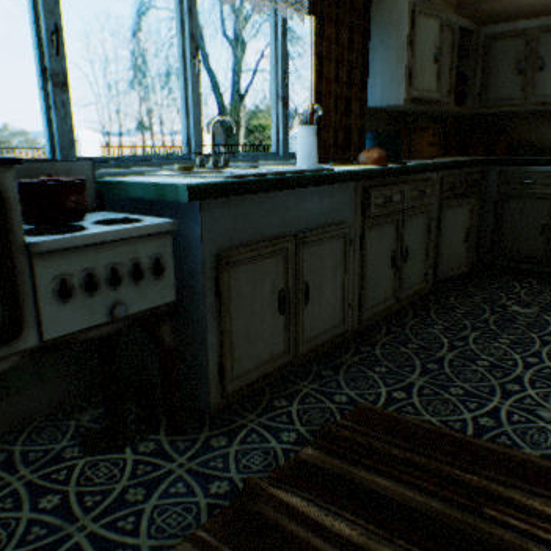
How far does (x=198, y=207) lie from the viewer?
212 centimetres

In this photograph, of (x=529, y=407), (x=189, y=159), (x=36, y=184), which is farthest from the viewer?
(x=189, y=159)

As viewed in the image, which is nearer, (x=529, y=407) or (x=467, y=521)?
(x=467, y=521)

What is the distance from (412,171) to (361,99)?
91 centimetres

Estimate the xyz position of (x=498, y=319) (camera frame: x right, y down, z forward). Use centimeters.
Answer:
(165, 33, 373)

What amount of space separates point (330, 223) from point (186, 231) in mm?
1025

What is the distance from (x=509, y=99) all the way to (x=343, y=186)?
3.15 m

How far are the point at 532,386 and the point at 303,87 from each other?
244 feet

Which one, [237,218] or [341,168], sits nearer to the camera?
[237,218]

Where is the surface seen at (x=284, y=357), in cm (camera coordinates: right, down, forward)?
(5, 45, 274)

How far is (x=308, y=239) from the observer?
108 inches

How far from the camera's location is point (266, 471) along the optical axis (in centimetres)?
201

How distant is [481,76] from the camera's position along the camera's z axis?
17.1 feet

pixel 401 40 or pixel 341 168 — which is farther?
pixel 401 40

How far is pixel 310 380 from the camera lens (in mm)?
2793

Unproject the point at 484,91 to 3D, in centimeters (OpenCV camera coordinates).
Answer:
(216, -190, 522)

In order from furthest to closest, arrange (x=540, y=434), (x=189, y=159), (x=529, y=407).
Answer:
(x=189, y=159)
(x=529, y=407)
(x=540, y=434)

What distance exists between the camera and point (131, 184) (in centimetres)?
223

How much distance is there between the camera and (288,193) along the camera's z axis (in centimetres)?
257

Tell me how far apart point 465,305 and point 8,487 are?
3389 millimetres

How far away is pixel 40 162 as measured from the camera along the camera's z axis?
83.9 inches

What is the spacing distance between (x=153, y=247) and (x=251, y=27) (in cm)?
7445

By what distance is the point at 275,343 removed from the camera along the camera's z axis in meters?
2.66
